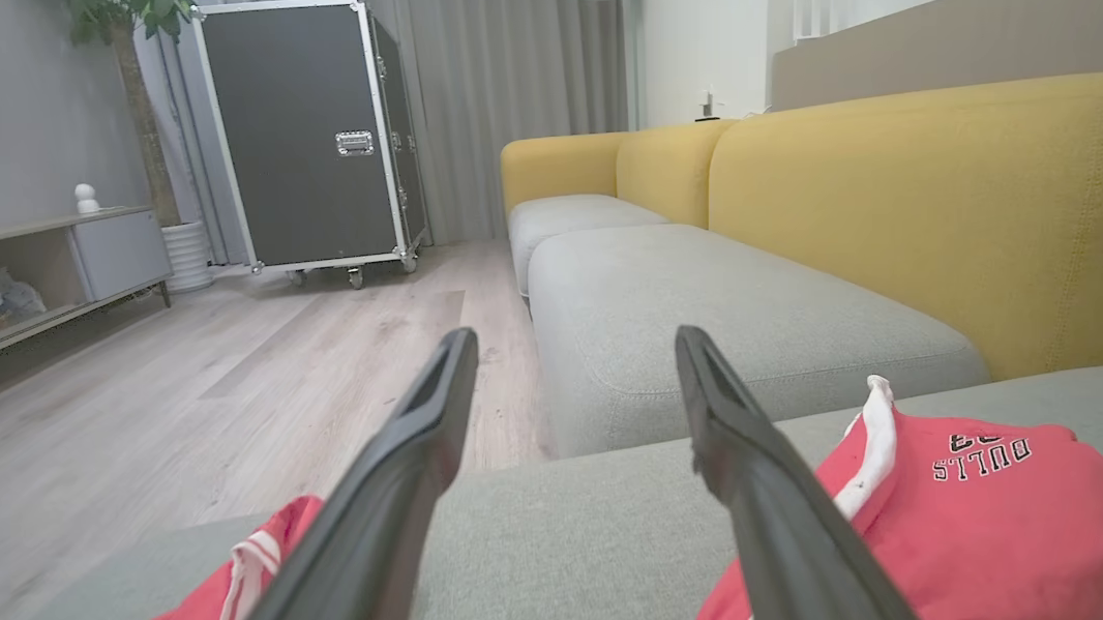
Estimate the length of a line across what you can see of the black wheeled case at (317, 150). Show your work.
Actual size ≈ 115.5 cm
Edges: (291, 0), (338, 268)
Size in pixels = √((338 - 291)² + (268 - 0)²) = 272 px
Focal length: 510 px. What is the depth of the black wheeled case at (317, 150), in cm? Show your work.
Distance from the camera = focal length · actual size / size in pixels = 510 · 115.5 / 272 = 216.6 cm
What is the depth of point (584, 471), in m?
0.404
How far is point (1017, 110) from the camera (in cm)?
66.5
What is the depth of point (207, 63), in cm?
206.3
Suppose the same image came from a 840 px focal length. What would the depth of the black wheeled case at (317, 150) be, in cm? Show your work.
Distance from the camera = focal length · actual size / size in pixels = 840 · 115.5 / 272 = 356.7 cm
